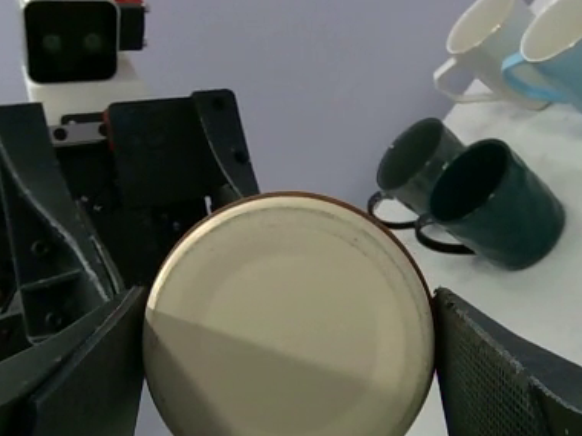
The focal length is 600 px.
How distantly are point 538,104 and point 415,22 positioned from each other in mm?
231

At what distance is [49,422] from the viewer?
0.085 meters

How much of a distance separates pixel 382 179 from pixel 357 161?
0.606ft

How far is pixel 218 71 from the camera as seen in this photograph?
734mm

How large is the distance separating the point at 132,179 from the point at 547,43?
0.394 metres

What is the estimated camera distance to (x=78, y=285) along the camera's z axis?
0.733 feet

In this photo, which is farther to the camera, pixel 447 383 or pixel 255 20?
pixel 255 20

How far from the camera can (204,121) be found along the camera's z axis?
10.67 inches

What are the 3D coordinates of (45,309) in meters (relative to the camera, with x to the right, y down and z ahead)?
(-0.096, 0.036, 0.234)

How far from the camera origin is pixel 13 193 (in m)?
0.234

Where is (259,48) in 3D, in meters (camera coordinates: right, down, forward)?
(-0.038, -0.209, 0.739)

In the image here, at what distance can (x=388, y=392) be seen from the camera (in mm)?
126

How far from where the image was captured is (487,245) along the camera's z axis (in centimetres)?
50.8

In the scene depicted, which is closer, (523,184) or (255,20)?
(523,184)

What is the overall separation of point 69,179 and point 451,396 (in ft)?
0.640

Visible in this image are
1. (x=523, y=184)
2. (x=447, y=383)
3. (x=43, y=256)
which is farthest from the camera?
(x=523, y=184)

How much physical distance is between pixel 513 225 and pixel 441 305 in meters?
0.392

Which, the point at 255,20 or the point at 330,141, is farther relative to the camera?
the point at 330,141

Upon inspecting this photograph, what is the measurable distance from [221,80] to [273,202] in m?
0.636

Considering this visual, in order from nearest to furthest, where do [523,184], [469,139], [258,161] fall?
[523,184]
[469,139]
[258,161]

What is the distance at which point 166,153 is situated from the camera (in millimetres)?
269

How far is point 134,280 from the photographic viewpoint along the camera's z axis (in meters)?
0.250

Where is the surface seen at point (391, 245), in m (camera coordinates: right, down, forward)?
(0.021, 0.006, 0.128)
